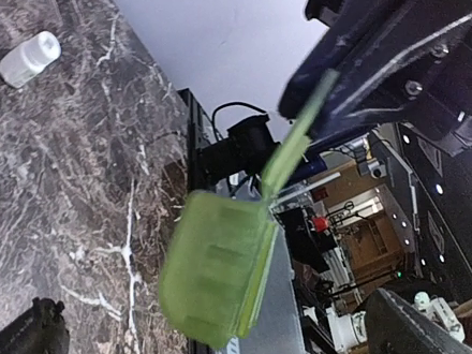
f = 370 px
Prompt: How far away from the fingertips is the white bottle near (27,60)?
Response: 25.1 cm

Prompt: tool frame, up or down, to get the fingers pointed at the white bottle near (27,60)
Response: up

